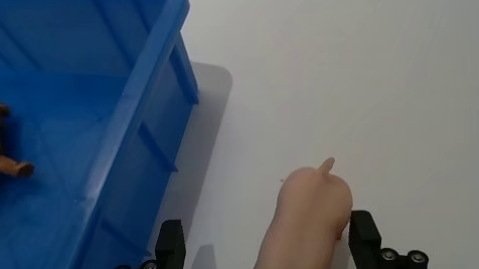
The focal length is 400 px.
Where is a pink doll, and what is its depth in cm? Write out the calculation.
Location: (303, 227)
Opposite edges: (269, 227), (335, 249)
Apparent size = √((335 − 269)² + (249 − 227)²) = 70 px
Real size ≈ 2.6 cm
Distance = focal length × real size ÷ apparent size = 400 × 2.6 ÷ 70 = 14.9 cm
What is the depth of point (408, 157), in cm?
21.1
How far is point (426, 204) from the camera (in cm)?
19.6
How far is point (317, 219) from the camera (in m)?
0.150
